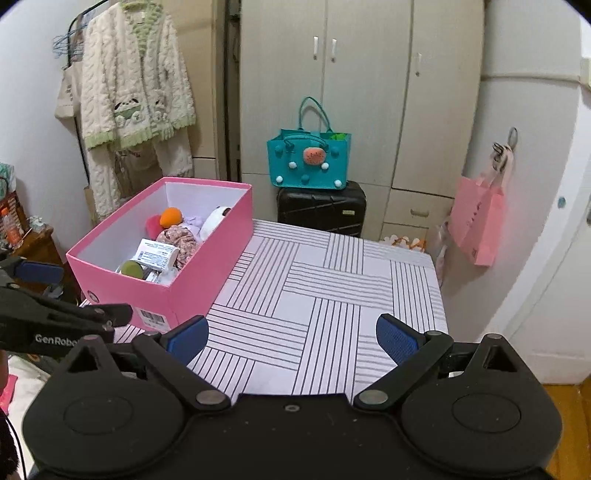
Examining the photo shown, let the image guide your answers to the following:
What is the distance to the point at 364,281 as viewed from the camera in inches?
18.07

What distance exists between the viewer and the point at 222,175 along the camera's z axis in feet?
4.621

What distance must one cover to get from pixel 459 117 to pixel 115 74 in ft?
4.618

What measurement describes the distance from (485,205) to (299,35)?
3.129ft

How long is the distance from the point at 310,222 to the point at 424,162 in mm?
598

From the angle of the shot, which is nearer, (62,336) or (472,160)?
(62,336)

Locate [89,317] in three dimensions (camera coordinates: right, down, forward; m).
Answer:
(-0.122, 0.037, 0.131)

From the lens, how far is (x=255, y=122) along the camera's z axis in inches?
42.68

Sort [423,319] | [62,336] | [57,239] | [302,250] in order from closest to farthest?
[62,336], [423,319], [302,250], [57,239]

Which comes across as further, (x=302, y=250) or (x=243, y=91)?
(x=243, y=91)

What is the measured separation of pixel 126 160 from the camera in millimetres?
1312

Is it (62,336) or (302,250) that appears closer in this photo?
(62,336)

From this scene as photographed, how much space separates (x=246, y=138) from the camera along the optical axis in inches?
44.52

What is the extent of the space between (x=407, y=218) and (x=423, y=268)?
0.867m

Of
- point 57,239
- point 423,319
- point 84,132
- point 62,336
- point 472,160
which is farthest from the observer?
point 57,239

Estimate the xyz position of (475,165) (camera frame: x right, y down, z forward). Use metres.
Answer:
(0.811, -0.403, 0.966)

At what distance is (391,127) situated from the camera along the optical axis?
102.5 cm

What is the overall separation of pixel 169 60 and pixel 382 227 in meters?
1.287

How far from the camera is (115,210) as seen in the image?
3.178ft

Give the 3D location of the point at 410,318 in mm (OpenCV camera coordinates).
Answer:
(186, 95, 395)

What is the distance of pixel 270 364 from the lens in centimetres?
32.5

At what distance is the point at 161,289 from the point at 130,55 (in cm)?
102.6

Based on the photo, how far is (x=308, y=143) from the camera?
93.3 cm
